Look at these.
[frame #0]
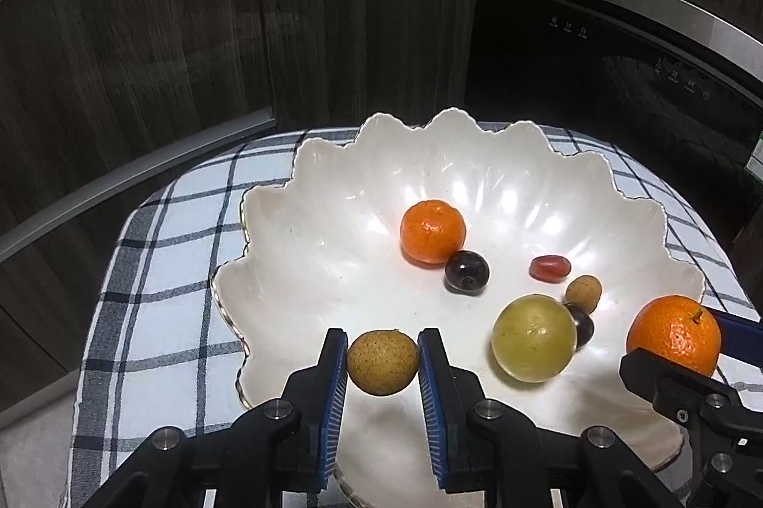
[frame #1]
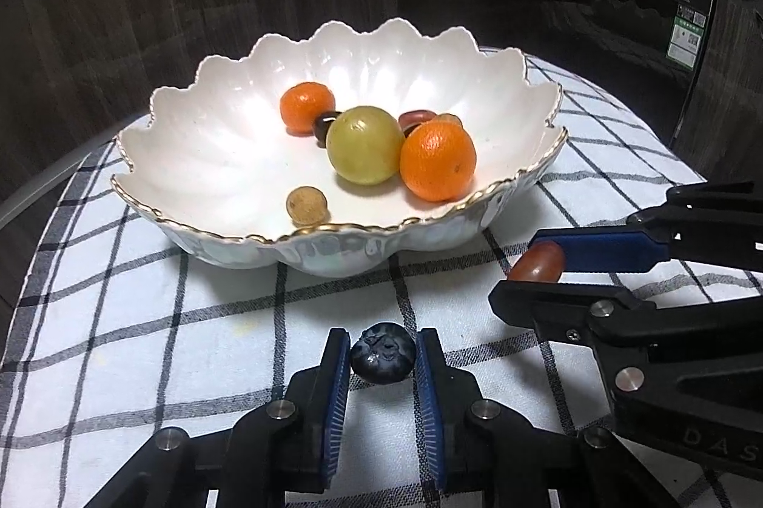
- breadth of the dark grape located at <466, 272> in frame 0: 1.1 inches
